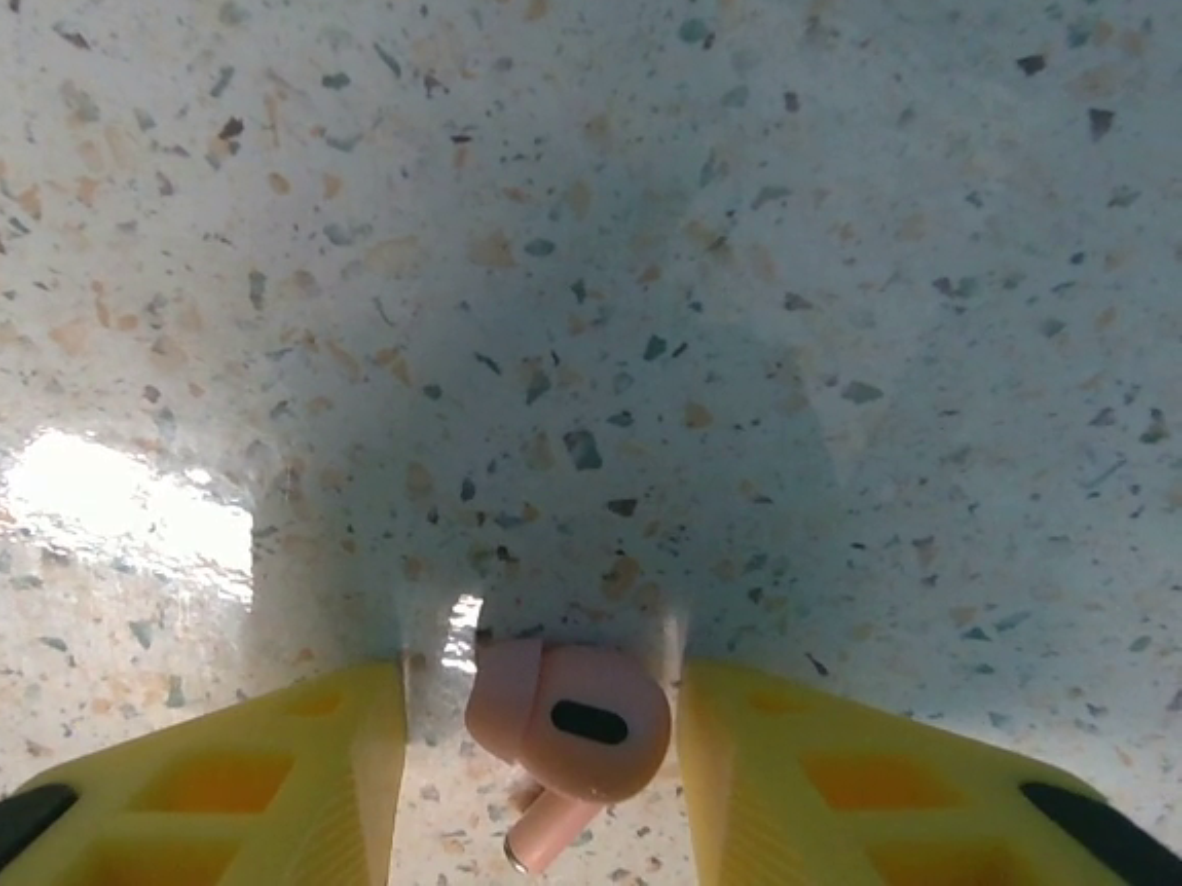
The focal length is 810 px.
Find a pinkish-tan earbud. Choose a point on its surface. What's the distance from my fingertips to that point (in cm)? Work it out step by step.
Where the fingertips would meet: at (539, 699), depth ≈ 9.3 cm
Pinkish-tan earbud: at (572, 712), depth ≈ 8.2 cm
Ahead = object depth - fingertip depth = 8.2 - 9.3 = -1.1 cm
Right of the fingertips ≈ 0.3 cm
Down from the fingertips ≈ -0.3 cm
Total distance = √(ahead² + right² + down²) = √((-1.1)² + 0.3² + (-0.3)²) = 1.2 cm
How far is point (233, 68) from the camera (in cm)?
7.0
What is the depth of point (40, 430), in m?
0.082
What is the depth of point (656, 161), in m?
0.073
